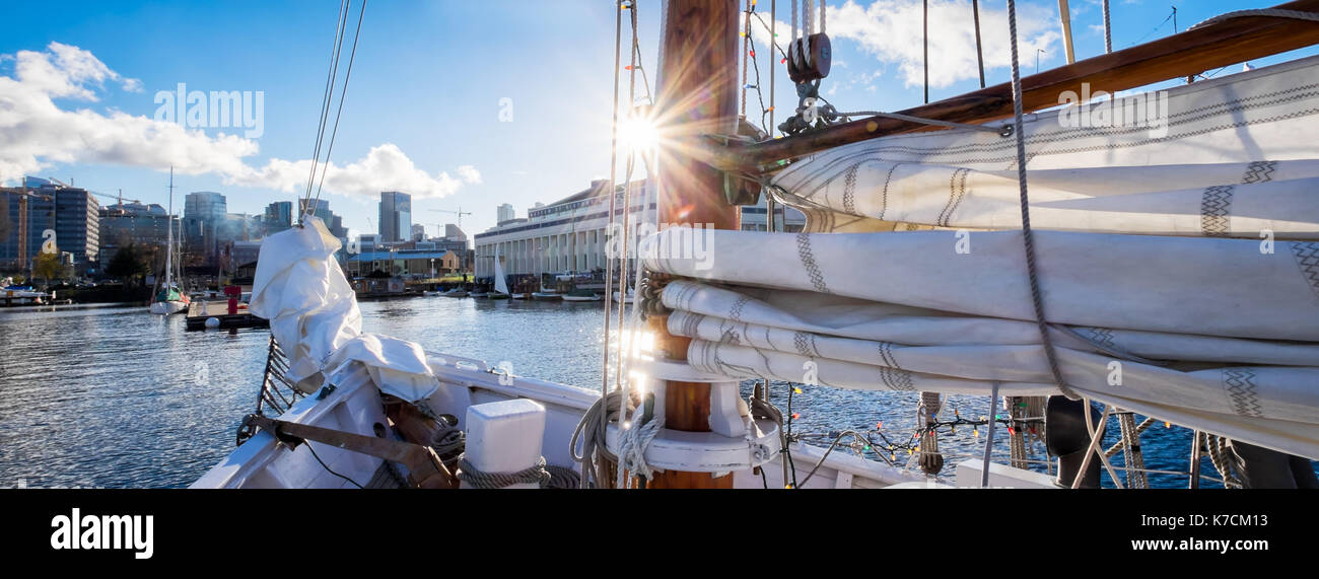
Query: Would you mind estimating how wide the coiled rope at (595, 437) is?
Result: 0.29 metres
Query: Depth to the white rope at (636, 446), please.
Result: 3.51 metres
